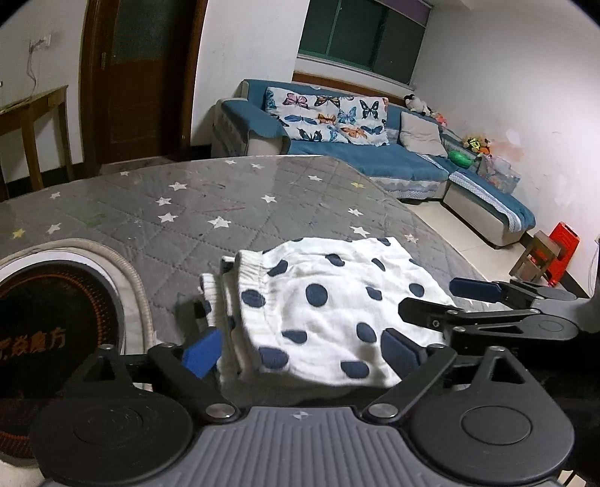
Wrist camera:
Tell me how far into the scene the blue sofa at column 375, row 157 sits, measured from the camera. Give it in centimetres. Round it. 185
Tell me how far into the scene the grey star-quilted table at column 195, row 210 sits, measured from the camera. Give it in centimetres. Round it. 36
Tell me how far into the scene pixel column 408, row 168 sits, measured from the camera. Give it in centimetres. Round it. 191
